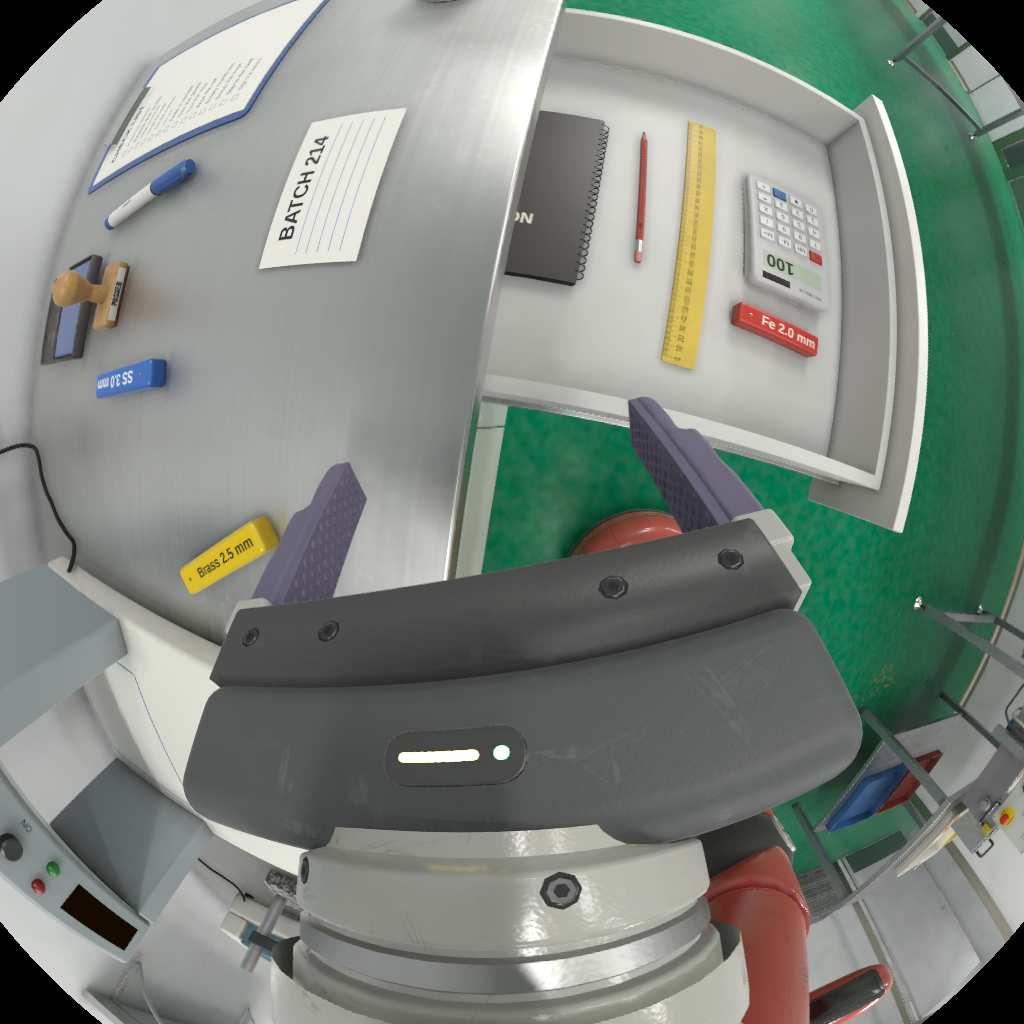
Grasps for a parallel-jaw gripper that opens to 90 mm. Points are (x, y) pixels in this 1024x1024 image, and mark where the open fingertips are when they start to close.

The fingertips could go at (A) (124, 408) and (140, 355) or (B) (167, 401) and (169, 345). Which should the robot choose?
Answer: A

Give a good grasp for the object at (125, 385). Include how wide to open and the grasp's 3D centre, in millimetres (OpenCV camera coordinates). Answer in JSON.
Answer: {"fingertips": [[133, 407], [135, 354]], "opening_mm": 44, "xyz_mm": [-308, -107, 204]}

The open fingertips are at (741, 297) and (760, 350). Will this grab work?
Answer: Yes

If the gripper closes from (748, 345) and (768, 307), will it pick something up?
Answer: Yes

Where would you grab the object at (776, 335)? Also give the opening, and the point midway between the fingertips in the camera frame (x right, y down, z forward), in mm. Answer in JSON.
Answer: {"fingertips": [[769, 351], [774, 313]], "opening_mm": 43, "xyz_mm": [255, -176, 300]}

